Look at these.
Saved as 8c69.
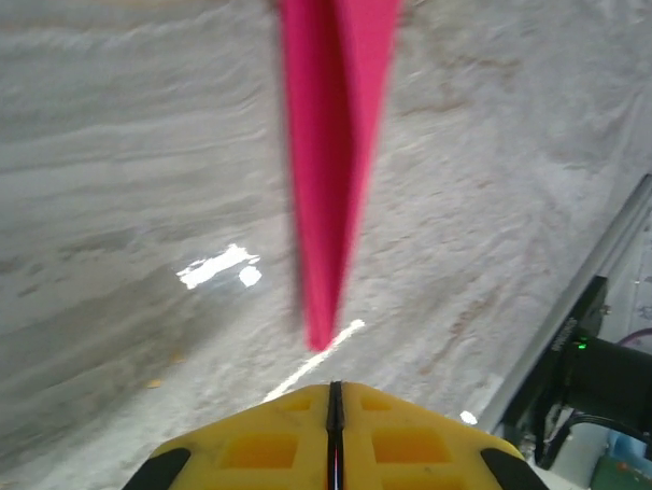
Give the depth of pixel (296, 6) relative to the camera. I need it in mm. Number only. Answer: 100
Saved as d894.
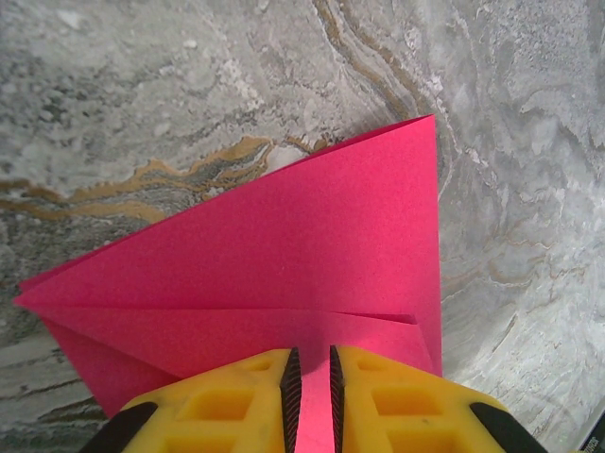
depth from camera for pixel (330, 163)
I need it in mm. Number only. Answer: 81
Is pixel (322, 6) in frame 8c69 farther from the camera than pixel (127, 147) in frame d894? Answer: yep
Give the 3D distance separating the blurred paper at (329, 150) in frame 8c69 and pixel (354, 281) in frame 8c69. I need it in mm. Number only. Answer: 47
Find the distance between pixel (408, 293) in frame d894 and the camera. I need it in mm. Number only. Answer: 112
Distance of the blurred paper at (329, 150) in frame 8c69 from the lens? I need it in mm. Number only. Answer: 115
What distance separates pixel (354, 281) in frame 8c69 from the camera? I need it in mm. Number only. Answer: 142
